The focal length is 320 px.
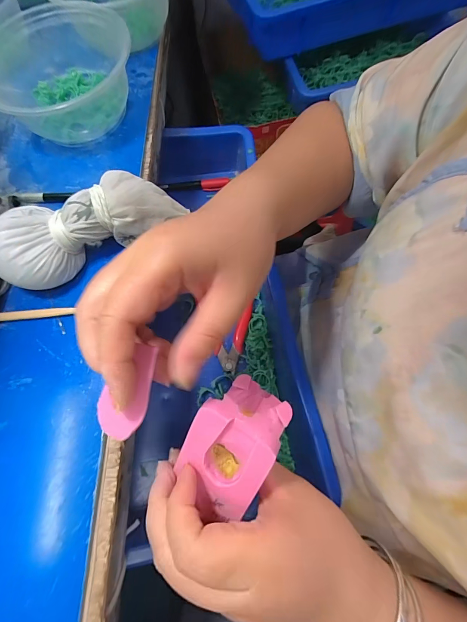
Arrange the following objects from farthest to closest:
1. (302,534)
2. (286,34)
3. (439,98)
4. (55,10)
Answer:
1. (286,34)
2. (55,10)
3. (439,98)
4. (302,534)

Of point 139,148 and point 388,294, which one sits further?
point 139,148

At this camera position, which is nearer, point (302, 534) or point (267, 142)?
point (302, 534)

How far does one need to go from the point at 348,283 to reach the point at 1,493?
1.070ft

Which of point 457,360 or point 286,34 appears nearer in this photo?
point 457,360

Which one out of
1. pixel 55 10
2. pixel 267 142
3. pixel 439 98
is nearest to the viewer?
pixel 439 98

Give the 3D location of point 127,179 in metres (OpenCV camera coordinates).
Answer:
(-0.080, -0.100, 0.223)

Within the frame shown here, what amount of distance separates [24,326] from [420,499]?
292 millimetres

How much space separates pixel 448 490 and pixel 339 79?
585 millimetres

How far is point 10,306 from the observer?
24.3cm

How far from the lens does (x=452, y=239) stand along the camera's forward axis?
0.18 meters

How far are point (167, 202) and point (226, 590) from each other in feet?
0.77

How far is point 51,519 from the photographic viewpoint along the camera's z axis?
8.06 inches

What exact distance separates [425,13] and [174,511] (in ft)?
2.37

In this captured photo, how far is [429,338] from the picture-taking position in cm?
19.7

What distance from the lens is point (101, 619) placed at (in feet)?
0.64

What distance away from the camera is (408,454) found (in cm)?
21.5

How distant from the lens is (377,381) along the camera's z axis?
0.766 feet

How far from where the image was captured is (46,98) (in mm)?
276

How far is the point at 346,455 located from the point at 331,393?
5.0cm

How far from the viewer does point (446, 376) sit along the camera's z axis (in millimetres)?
194

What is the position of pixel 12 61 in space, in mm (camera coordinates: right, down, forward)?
(-225, -255, 287)

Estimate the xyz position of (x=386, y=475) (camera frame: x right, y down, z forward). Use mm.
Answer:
(105, 111, 237)
